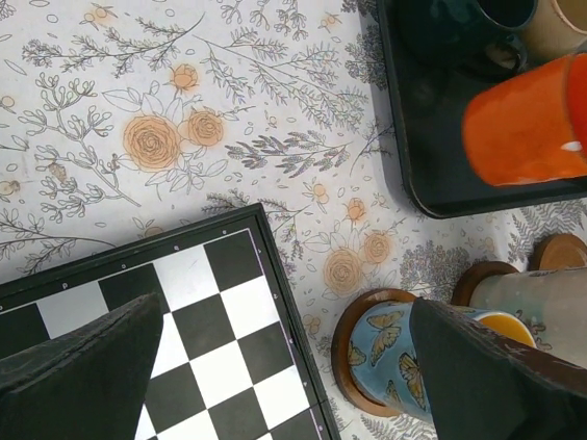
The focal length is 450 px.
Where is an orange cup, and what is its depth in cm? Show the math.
Pixel: (540, 122)
Edges: (524, 73), (559, 178)
Span in the image = sqrt((559 - 524)**2 + (178 - 73)**2) = 111 px
True span ~ 8.1 cm
Distance from the camera = focal length * true span / span in the image = 450 * 8.1 / 111 = 32.8 cm
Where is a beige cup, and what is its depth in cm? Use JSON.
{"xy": [568, 20], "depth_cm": 42.2}
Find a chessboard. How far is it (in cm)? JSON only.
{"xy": [237, 437], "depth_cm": 31.0}
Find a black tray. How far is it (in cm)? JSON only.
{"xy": [433, 93], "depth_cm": 43.3}
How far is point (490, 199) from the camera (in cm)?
45.7
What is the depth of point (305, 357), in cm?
33.7
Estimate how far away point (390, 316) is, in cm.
33.7
